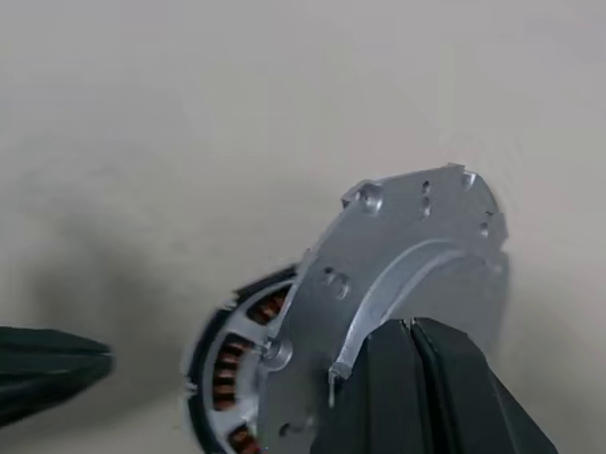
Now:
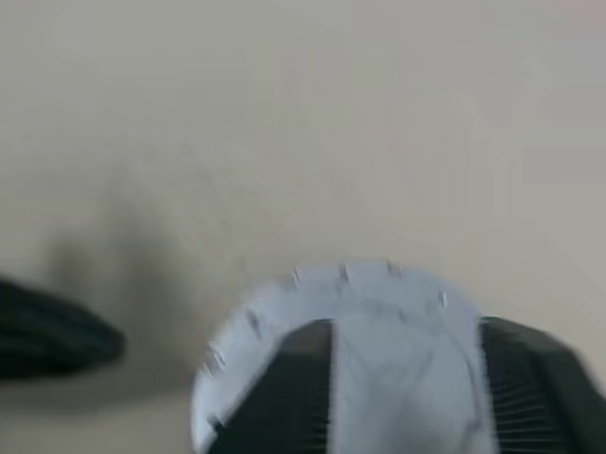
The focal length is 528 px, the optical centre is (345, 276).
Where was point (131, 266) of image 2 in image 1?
[96, 282]
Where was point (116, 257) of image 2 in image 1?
[79, 277]
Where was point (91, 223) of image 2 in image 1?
[43, 251]
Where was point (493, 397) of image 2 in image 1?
on the gripper
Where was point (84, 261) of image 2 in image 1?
[50, 290]
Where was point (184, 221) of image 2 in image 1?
[131, 225]
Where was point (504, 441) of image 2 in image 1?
on the gripper
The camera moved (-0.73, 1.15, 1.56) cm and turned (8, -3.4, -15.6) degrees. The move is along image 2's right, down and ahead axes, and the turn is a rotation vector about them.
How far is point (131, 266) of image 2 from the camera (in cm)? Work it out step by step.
Same point in image 1: (96, 282)
Lens distortion: small
Without the rotation = (96, 282) rotated by (-8, 3.4, 15.6) degrees = (130, 292)
Parallax in y = 292 - 266 = 26 px
Pixels from centre = 292 - 276 = 16 px
Depth = (focal length * move down - pixels from centre * move ahead) / parallax = (528 * 1.15 - 16 * 1.56) / 26 = (607.2 - 24.96) / 26 = 582.24 / 26 = 22.4 cm
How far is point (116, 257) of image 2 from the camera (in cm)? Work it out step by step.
Same point in image 1: (79, 277)
Lens distortion: small
Without the rotation = (79, 277) rotated by (-8, 3.4, 15.6) degrees = (116, 283)
Parallax in y = 283 - 257 = 26 px
Pixels from centre = 283 - 276 = 7 px
Depth = (focal length * move down - pixels from centre * move ahead) / parallax = (528 * 1.15 - 7 * 1.56) / 26 = (607.2 - 10.92) / 26 = 596.28 / 26 = 22.9 cm
